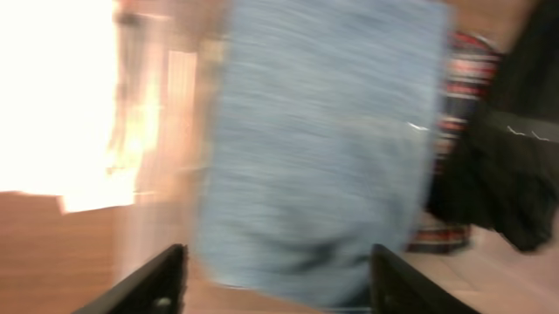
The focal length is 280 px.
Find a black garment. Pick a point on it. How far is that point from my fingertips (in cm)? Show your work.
Where the fingertips would meet: at (277, 257), depth ≈ 9.5 cm
Black garment: at (495, 187), depth ≈ 22.8 cm
Forward = object depth - fingertip depth = 22.8 - 9.5 = 13.3 cm
Right of the fingertips ≈ 17.6 cm
Down from the fingertips ≈ -0.9 cm
Distance = √(forward² + right² + down²) = √(13.3² + 17.6² + (-0.9)²) = 22.1 cm
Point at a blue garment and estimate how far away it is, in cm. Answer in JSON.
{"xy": [328, 101], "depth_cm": 18.6}
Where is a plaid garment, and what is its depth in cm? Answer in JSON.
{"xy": [441, 236], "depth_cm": 27.4}
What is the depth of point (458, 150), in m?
0.24
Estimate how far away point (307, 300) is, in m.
0.20
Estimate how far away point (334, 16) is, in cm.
18.1
